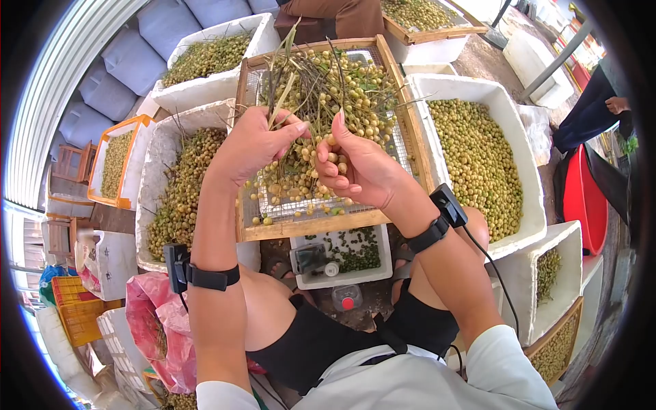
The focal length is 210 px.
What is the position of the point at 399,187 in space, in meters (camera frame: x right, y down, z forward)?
(0.095, -0.019, 0.254)

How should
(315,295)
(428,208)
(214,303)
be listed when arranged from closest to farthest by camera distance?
(214,303) < (428,208) < (315,295)

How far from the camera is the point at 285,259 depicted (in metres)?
0.74

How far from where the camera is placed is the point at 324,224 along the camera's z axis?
435 mm

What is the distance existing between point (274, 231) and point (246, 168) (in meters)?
0.24

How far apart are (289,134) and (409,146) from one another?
0.34m

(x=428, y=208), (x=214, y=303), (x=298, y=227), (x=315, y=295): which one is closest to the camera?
(x=214, y=303)

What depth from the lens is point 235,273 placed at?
0.789 feet

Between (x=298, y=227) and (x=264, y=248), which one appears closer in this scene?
(x=298, y=227)

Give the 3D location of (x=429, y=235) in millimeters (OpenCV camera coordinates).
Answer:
(138, 43, 247)

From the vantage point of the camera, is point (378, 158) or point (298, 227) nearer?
point (378, 158)

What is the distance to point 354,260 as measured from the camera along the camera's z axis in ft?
2.34

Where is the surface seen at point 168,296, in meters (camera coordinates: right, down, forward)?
(-0.417, 0.253, 0.405)

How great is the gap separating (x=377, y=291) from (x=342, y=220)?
0.44 metres

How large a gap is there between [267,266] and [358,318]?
393 millimetres

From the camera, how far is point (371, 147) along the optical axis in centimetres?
24.4

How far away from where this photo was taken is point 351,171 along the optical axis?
0.29 m

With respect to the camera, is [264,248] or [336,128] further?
[264,248]

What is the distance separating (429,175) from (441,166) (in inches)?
3.29

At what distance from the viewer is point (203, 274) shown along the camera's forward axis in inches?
7.97

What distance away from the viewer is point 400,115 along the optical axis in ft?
1.59

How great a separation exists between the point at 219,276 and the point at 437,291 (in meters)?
0.30

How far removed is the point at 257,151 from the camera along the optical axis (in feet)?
0.72
